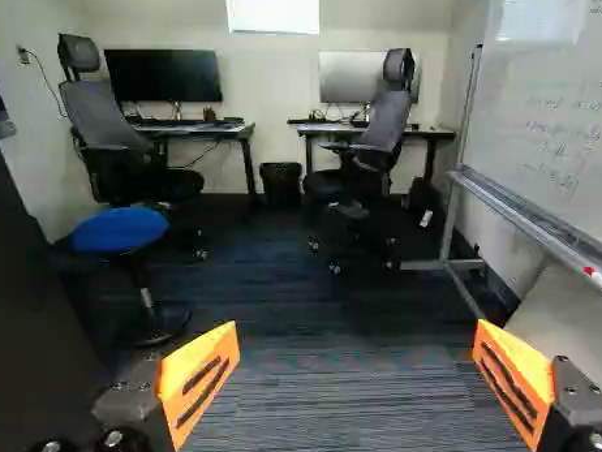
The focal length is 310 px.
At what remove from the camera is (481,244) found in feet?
6.236

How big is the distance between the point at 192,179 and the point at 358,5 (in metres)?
1.886

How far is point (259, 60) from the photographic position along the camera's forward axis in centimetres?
282.0

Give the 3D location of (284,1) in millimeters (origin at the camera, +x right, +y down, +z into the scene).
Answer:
(-106, -1725, 2643)

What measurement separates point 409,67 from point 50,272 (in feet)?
6.065

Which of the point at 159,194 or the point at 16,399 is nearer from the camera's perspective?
the point at 16,399

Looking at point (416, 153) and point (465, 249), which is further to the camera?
point (416, 153)

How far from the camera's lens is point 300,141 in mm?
3042

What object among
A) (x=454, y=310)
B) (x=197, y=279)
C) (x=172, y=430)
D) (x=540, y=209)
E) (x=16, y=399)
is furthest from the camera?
(x=197, y=279)

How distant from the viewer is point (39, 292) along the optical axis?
0.819 m

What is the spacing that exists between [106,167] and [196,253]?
0.705m

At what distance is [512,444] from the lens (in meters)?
0.864

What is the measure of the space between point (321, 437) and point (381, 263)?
1.224 metres

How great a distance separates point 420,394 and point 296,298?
0.840 metres

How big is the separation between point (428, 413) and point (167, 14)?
3.258m

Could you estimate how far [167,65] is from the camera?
2749mm

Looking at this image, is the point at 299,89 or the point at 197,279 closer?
the point at 197,279

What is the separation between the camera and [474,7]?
6.989 feet

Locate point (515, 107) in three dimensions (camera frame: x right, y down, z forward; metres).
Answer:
(0.798, -0.446, 1.098)

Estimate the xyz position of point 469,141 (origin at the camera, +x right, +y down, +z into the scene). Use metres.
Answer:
(0.840, -0.424, 1.489)

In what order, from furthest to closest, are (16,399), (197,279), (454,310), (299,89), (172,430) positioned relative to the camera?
(299,89)
(197,279)
(454,310)
(16,399)
(172,430)

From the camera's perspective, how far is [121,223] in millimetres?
1363

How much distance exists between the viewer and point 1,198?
0.763m
